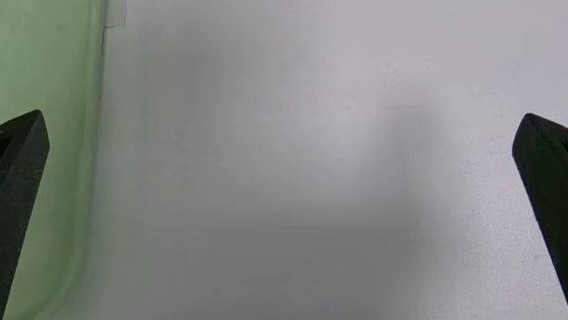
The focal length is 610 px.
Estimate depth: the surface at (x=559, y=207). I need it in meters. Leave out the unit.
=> 0.106
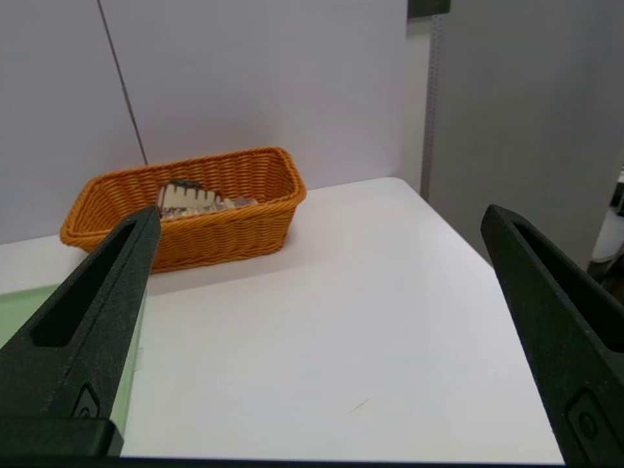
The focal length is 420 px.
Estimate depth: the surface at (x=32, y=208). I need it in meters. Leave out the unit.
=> 0.609
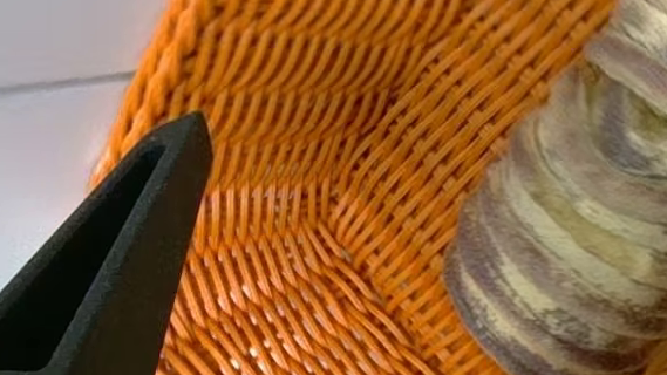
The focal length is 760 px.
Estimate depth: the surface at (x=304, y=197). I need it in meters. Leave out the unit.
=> 0.293
